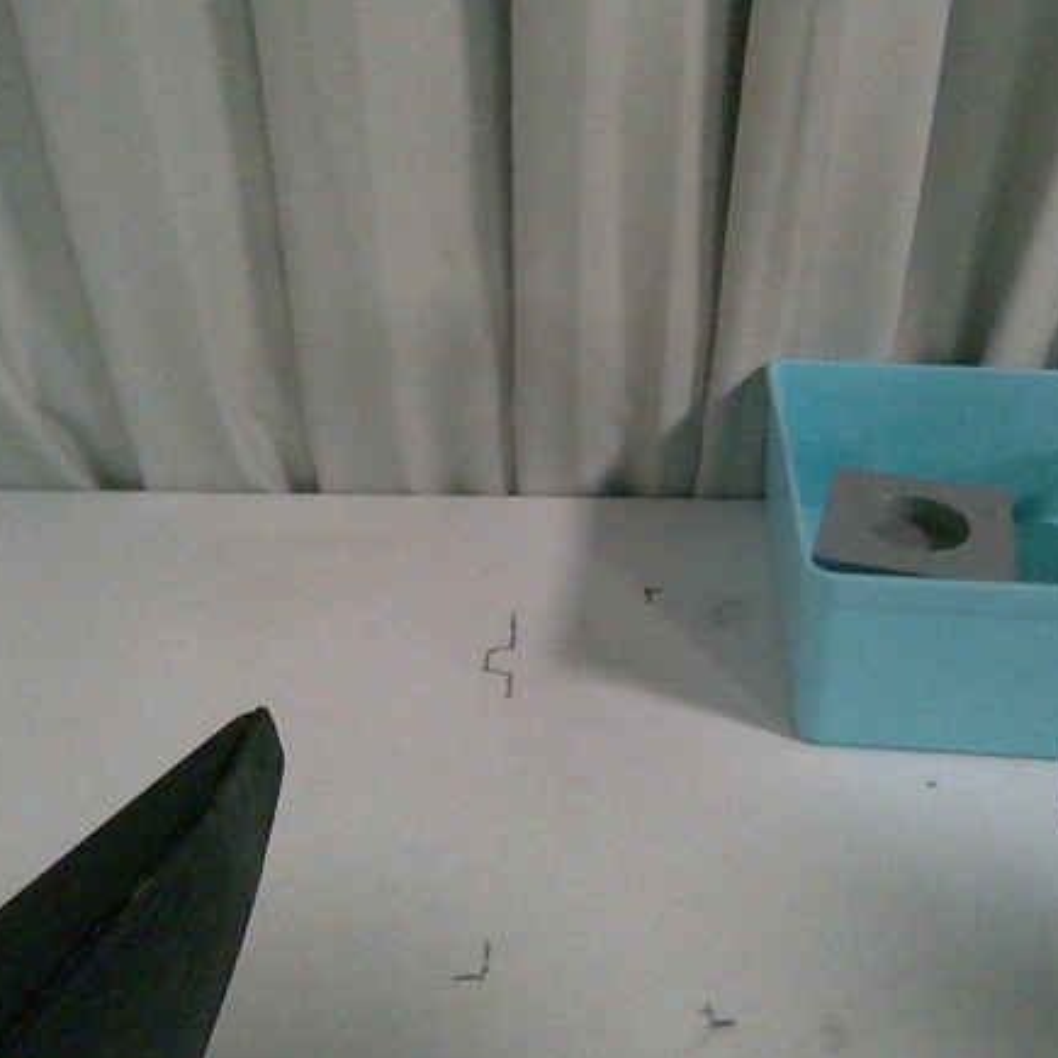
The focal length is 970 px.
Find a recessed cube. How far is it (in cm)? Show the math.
Location: (898, 526)
Edge pixels: (823, 517), (1012, 532)
Apparent size = √((1012 - 823)² + (532 - 517)²) = 190 px
Actual size ≈ 9.1 cm
Distance = focal length · actual size / apparent size = 970 · 9.1 / 190 = 46.5 cm
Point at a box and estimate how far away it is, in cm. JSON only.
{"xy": [991, 667], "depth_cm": 42.2}
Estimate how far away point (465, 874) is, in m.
0.40
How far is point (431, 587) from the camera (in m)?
0.57
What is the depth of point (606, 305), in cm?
57.1
